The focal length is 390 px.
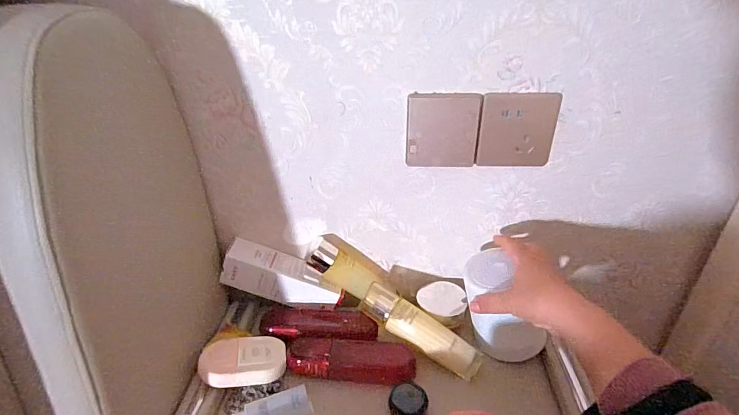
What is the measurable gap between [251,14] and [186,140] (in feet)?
0.586

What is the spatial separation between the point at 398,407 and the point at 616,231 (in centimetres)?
37.4

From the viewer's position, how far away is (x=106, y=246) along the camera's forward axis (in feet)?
1.273

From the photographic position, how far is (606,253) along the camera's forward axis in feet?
1.826

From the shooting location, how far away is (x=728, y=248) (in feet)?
1.618

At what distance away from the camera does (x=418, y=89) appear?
1.486 ft

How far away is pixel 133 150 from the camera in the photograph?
1.384 ft

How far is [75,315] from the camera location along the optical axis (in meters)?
0.343

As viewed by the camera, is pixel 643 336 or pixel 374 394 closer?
pixel 374 394

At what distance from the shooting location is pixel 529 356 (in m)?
0.513

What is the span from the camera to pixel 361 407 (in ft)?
1.537

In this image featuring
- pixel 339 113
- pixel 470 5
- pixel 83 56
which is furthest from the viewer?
pixel 339 113

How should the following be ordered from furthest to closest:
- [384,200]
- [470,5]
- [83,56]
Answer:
[384,200]
[470,5]
[83,56]

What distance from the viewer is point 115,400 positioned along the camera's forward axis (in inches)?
15.28

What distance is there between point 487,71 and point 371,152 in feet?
0.542

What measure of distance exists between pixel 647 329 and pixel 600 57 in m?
0.415

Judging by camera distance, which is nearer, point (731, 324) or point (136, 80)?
point (136, 80)

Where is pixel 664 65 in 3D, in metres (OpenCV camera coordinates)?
(0.319, -0.154, 0.423)

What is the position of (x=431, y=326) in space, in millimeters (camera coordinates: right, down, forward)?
(81, 155, 508)

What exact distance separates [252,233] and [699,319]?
63.6cm

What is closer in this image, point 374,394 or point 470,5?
point 470,5

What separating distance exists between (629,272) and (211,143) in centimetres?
60.9

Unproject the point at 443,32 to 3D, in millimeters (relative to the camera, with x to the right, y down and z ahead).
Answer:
(80, -188, 422)
